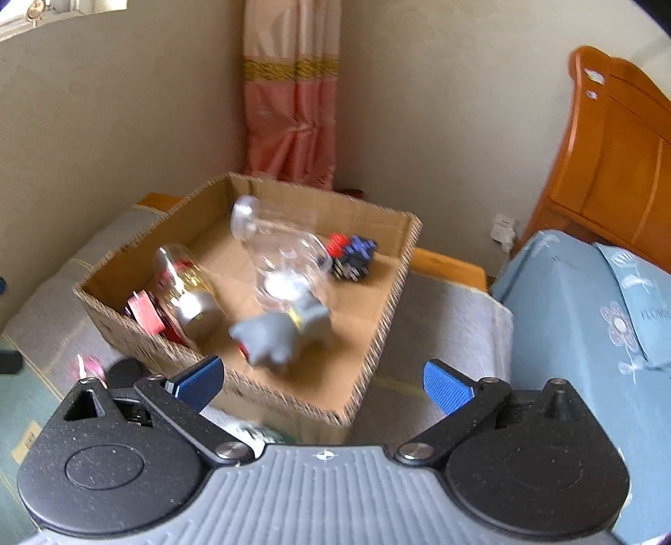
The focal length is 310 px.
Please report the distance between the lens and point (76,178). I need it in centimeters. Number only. 36.0
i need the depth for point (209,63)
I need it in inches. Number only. 21.2
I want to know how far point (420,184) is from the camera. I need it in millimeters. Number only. 1005
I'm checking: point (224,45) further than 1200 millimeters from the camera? No
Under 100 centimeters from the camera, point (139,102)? Yes
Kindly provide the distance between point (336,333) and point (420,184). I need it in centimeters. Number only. 88.8
